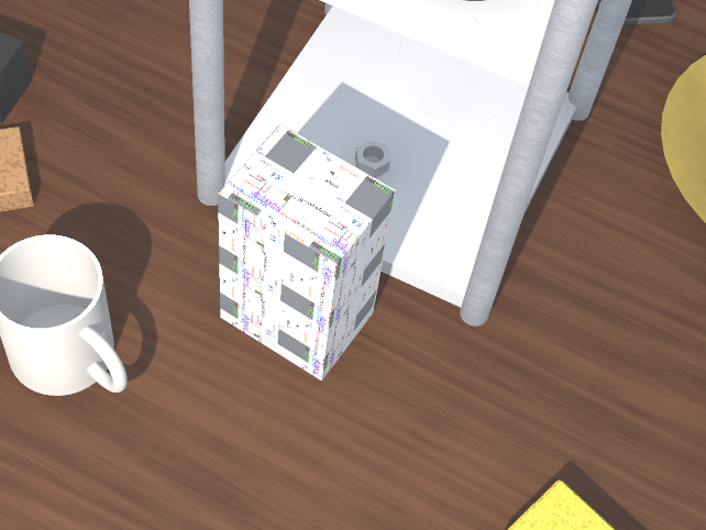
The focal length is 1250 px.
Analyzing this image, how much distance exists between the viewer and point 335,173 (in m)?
0.815

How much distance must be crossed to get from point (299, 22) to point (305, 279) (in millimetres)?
361

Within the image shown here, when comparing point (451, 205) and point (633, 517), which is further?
point (451, 205)

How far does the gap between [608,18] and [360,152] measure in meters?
0.217

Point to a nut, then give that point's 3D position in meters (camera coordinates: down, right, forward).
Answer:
(376, 152), at (-0.090, 0.019, 1.003)

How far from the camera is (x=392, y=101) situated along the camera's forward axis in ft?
3.411

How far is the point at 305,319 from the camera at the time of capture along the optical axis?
0.859 metres

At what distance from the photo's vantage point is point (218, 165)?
0.949 metres

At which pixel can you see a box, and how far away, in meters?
[6, 169], 0.965 meters

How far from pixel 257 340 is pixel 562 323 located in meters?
0.233

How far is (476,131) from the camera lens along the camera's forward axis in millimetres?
1030

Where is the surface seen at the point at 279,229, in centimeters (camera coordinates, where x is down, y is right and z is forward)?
(-2.3, -4.6, 78.9)

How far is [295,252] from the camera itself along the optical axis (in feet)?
2.620

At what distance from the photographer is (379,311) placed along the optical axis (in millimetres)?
951

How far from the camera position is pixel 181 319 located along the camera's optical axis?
93.4 cm

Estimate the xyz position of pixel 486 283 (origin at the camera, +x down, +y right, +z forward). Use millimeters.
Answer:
(13, 96, 898)

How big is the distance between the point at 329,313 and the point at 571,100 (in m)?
0.342
